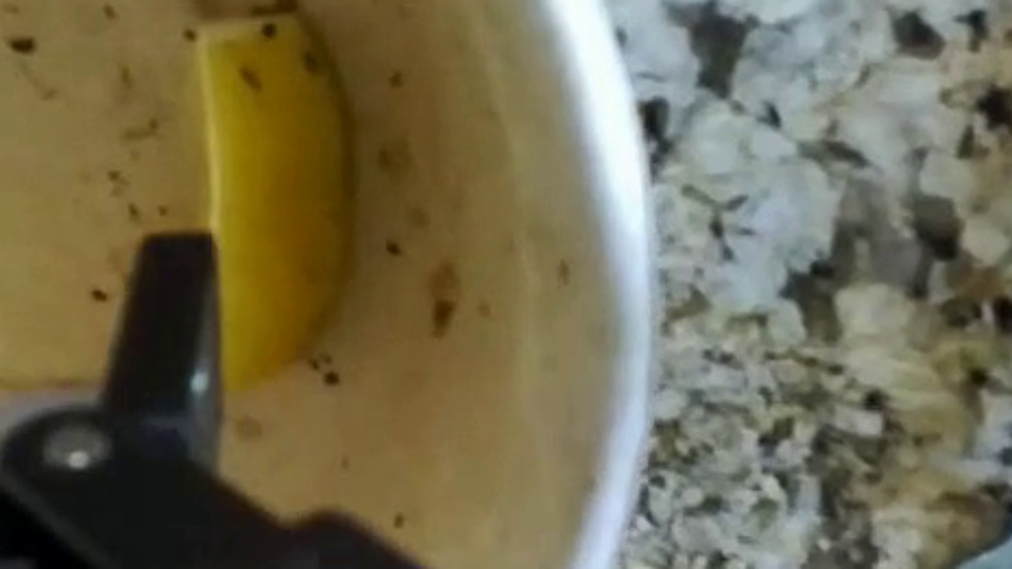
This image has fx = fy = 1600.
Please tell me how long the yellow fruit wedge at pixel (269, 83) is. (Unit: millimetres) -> Best guess, 52 millimetres.
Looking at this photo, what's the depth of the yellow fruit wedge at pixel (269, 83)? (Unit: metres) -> I'd estimate 0.223 metres.
